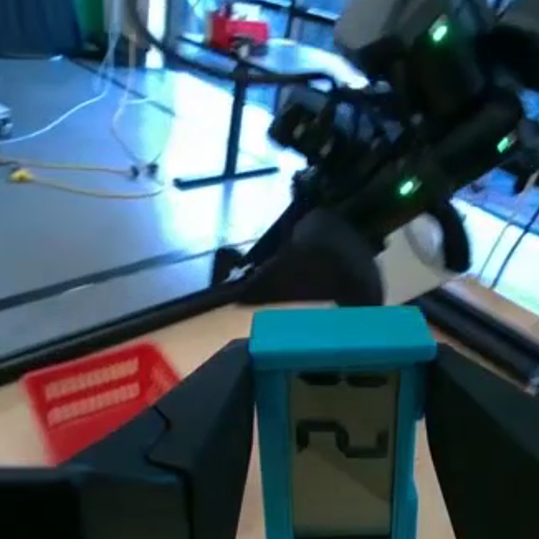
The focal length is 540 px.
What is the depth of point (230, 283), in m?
0.653
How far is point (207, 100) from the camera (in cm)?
444.2
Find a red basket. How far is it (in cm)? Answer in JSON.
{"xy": [88, 392], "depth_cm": 45.1}
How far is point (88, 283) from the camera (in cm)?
206.8
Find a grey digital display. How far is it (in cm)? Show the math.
Position in the image: (341, 404)
Endpoints: (291, 456), (394, 456)
Size in the image = 394 - 291 = 103 px
True size ≈ 2.1 cm
Distance from the camera = focal length × true size / size in the image = 540 × 2.1 / 103 = 11.0 cm
